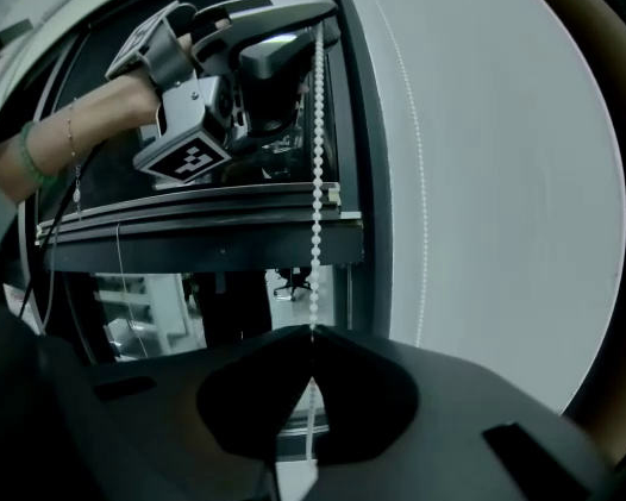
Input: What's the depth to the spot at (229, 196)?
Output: The range from the camera to the spot at (229, 196) is 9.7 in.
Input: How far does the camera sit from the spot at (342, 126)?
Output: The z-distance from the camera to the spot at (342, 126) is 9.8 in.
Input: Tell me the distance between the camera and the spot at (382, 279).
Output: The camera sees the spot at (382, 279) at a depth of 10.4 in.
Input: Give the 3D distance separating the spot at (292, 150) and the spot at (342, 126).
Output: As the crow flies, the spot at (292, 150) to the spot at (342, 126) is 3.5 in.
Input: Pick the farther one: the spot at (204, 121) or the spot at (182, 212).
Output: Checking the spot at (204, 121) against the spot at (182, 212), the farther from the camera turns out to be the spot at (182, 212).
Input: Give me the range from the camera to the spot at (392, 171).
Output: The estimated depth of the spot at (392, 171) from the camera is 9.3 in.
